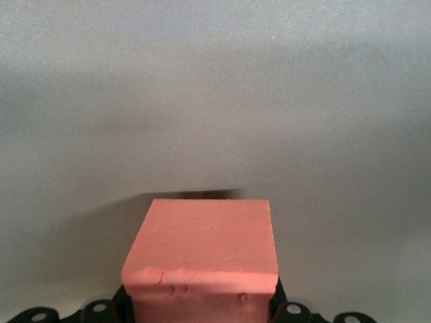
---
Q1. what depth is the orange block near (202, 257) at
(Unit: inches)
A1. 5.0 inches

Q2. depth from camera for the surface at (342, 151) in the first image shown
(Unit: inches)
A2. 7.6 inches

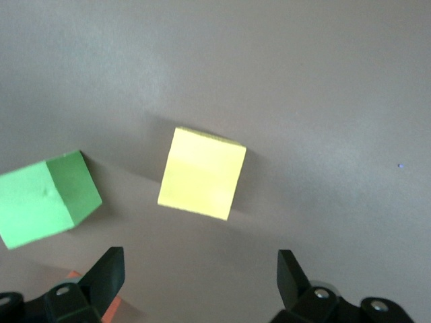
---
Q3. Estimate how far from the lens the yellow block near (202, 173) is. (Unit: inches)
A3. 8.3 inches

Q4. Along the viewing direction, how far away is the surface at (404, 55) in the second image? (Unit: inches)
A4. 10.3 inches

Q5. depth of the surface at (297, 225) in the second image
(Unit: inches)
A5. 11.4 inches

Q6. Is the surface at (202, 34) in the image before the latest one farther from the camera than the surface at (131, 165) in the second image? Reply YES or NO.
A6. NO

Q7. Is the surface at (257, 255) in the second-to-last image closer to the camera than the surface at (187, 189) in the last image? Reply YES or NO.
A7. YES

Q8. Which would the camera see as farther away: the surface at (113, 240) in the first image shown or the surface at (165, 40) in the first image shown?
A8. the surface at (113, 240) in the first image shown

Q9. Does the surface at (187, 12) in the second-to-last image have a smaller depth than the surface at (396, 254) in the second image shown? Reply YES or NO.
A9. YES

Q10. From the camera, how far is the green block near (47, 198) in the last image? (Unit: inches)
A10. 8.3 inches

